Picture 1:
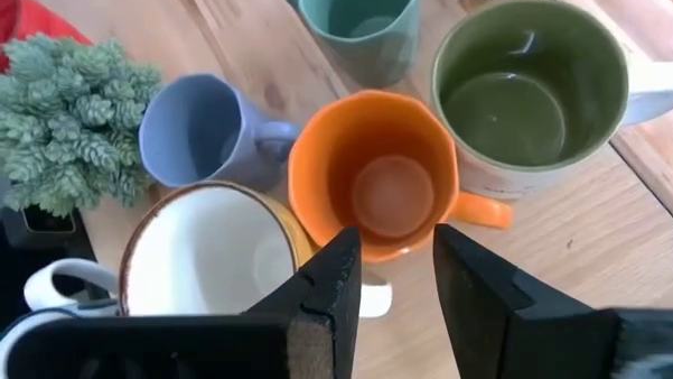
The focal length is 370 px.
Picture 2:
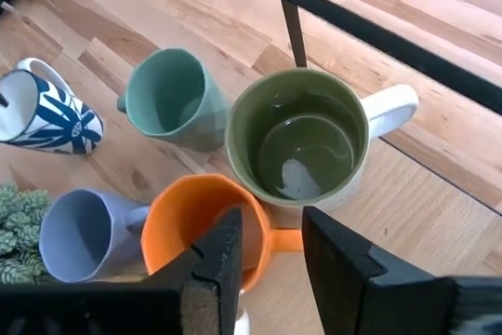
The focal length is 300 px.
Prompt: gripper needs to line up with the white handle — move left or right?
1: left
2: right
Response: 2

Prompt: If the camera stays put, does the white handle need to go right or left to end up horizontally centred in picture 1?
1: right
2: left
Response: 2

